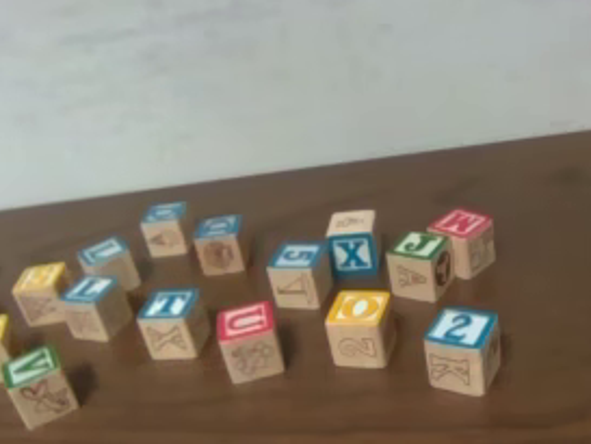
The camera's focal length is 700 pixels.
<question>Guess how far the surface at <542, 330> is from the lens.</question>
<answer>Approx. 0.371 meters.</answer>
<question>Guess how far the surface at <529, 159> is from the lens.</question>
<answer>Approx. 0.559 meters.</answer>
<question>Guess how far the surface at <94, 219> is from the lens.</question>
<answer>Approx. 0.628 meters.</answer>
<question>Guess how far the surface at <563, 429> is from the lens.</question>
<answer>Approx. 0.306 meters.</answer>
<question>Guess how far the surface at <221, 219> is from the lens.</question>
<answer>Approx. 0.501 meters.</answer>
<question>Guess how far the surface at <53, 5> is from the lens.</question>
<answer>Approx. 0.599 meters.</answer>
